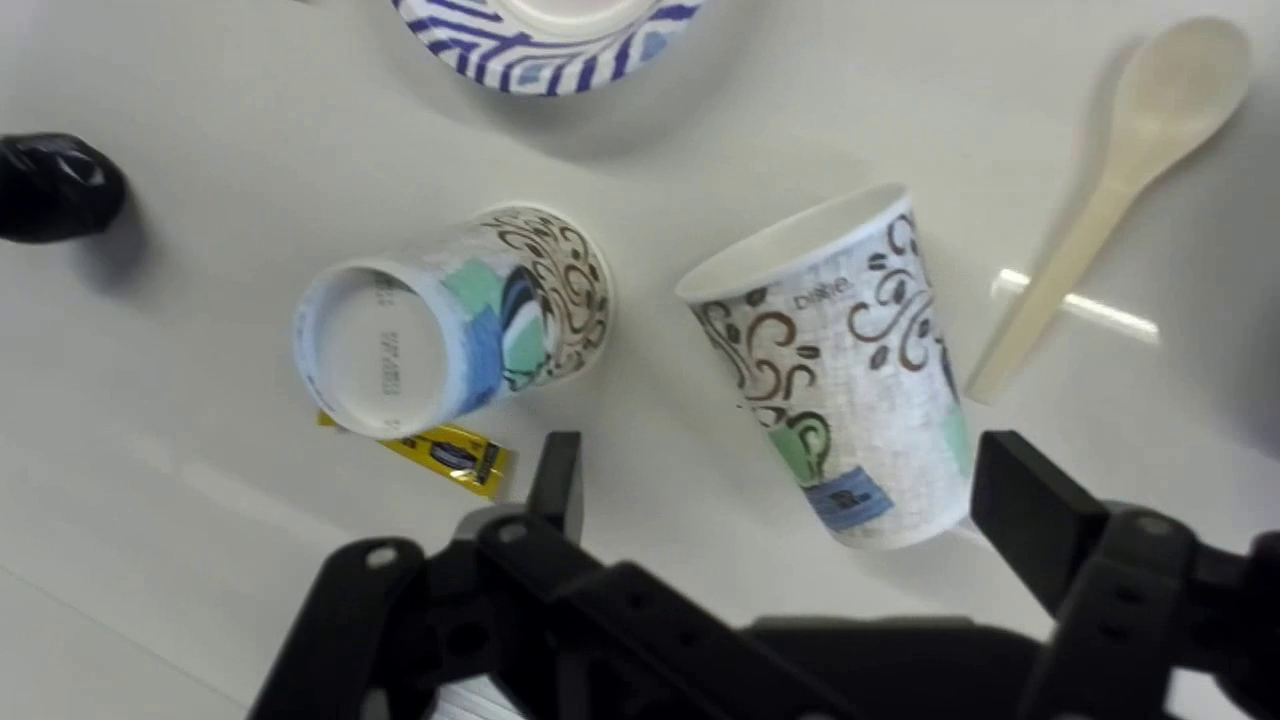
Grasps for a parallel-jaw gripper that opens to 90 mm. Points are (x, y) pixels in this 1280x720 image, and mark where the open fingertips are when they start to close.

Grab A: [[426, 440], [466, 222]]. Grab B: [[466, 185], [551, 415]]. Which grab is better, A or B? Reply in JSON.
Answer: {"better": "A", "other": "slips"}

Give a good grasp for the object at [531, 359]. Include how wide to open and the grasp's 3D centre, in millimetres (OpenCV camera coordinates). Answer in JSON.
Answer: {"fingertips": [[396, 217], [487, 435]], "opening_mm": 85, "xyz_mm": [-73, -13, 265]}

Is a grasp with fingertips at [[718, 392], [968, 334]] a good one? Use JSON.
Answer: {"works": true}

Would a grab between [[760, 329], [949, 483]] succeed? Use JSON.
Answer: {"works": false, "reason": "too_narrow"}

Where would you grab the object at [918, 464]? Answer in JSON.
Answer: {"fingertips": [[740, 431], [980, 339]]}

